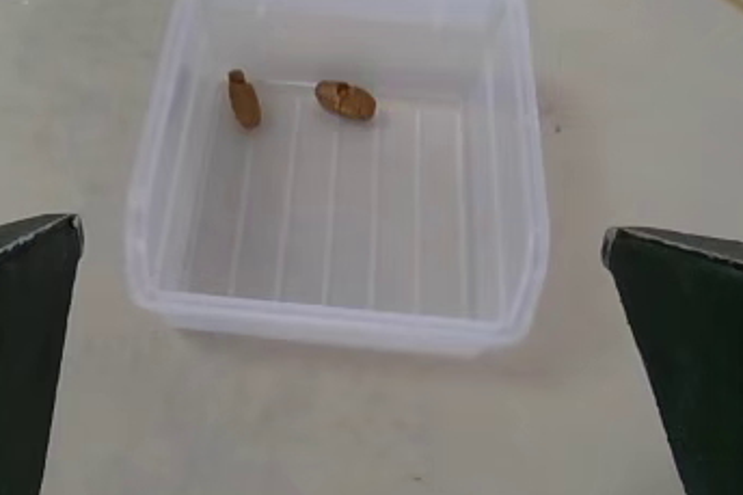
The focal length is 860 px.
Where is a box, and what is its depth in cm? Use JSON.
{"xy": [355, 154], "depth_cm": 27.1}
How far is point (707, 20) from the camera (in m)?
0.304
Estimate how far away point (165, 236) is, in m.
0.239
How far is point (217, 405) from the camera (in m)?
0.223
